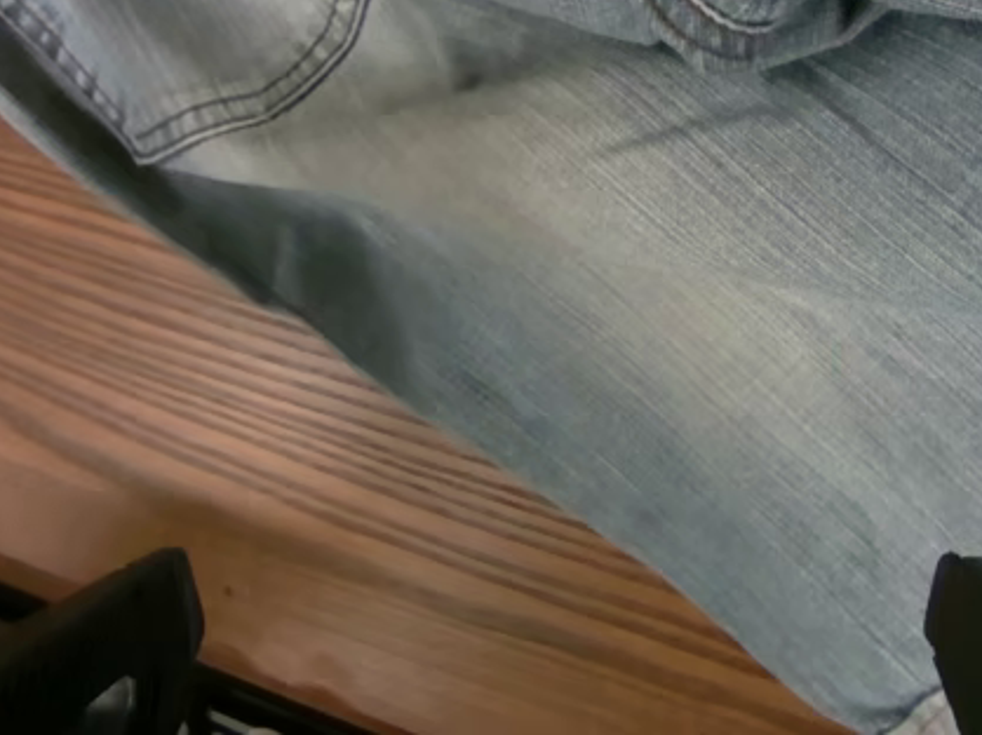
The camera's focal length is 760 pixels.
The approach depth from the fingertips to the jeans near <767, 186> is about 13.7 cm.
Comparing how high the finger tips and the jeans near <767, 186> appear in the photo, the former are lower.
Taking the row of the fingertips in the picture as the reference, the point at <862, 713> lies below it.
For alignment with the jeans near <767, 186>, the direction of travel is right.
